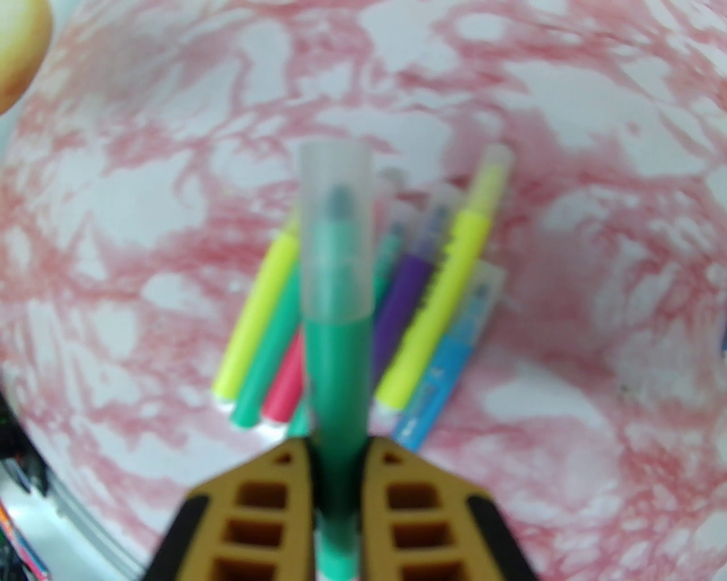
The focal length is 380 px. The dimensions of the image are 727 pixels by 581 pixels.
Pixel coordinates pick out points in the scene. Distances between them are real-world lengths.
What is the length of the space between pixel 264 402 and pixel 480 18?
0.802ft

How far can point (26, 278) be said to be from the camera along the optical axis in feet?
0.97

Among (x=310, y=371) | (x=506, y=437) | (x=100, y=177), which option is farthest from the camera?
(x=100, y=177)

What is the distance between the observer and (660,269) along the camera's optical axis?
13.2 cm

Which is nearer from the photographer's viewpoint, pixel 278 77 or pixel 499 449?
pixel 499 449

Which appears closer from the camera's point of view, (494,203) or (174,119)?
(494,203)

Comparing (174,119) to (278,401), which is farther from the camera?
(174,119)

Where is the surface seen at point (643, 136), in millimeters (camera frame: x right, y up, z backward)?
(160, 73, -137)

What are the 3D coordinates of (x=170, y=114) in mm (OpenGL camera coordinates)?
(-122, 116, -234)

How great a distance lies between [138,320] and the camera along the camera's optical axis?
22.7 cm

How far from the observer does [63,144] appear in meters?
0.29

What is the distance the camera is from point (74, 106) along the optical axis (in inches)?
11.55

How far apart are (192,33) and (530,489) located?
15.05 inches

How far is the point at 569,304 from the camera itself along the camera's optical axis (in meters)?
0.15

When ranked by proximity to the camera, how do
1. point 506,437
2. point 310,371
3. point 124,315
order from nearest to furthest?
point 310,371 → point 506,437 → point 124,315

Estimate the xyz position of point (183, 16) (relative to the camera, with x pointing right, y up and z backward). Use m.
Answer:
(-0.137, 0.226, -0.248)

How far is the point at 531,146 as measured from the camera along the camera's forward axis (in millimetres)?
159

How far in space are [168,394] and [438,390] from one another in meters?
0.17

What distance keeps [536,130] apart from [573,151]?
0.02 meters

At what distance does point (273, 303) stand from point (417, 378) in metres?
0.08

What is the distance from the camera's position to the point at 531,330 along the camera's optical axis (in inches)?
6.06

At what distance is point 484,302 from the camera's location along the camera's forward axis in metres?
0.15

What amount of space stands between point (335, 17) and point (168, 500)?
34.8cm
